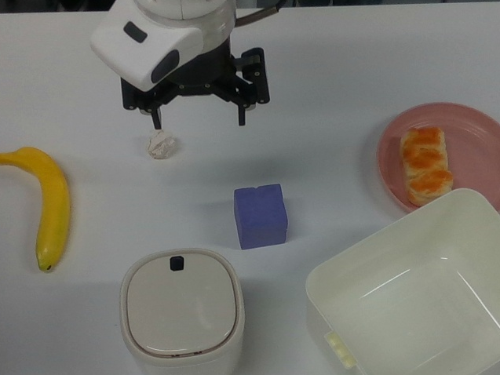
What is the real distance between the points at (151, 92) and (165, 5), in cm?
19.0
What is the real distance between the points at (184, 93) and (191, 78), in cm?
6.8
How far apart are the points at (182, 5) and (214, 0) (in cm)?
2.7
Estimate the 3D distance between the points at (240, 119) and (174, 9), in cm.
22.2
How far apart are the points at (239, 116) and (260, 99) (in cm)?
4.0
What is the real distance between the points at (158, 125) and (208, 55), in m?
0.16
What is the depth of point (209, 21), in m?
0.57
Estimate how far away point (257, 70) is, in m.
0.68
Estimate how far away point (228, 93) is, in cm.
70.7
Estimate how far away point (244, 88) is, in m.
0.73
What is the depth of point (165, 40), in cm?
56.7
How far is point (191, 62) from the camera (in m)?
0.62
